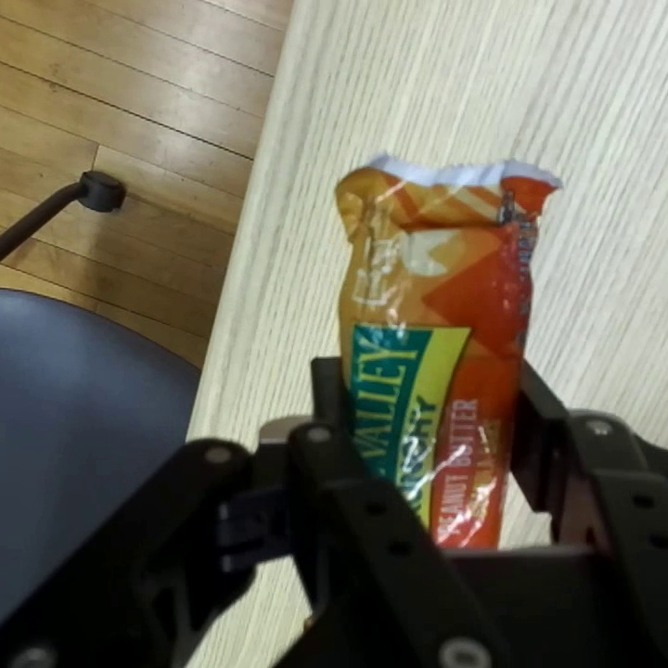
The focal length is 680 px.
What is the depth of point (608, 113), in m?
0.266
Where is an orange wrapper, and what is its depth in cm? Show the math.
Pixel: (440, 224)
Edge pixels: (341, 330), (523, 362)
Span in pixels = √((523 − 341)² + (362 − 330)²) = 185 px
True span ≈ 3.9 cm
Depth = focal length × true span ÷ span in pixels = 680 × 3.9 ÷ 185 = 14.3 cm
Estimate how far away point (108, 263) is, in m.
1.054
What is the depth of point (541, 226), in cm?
28.2
